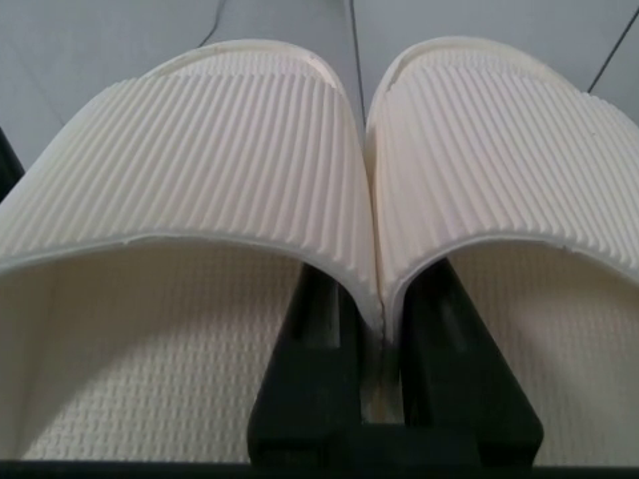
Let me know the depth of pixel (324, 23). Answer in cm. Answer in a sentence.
The camera is separated from pixel (324, 23) by 97.2 cm.
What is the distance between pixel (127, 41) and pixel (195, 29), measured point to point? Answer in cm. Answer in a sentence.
The actual distance between pixel (127, 41) and pixel (195, 29) is close to 17.4 cm.
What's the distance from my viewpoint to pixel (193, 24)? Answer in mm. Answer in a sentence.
From the viewpoint of this photo, pixel (193, 24) is 1040 mm away.
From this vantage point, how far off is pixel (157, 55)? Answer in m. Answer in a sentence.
Along the camera's viewing axis, pixel (157, 55) is 1.033 m out.
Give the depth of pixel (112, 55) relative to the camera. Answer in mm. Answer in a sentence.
Pixel (112, 55) sits 1060 mm from the camera.
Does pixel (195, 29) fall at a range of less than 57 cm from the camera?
No.
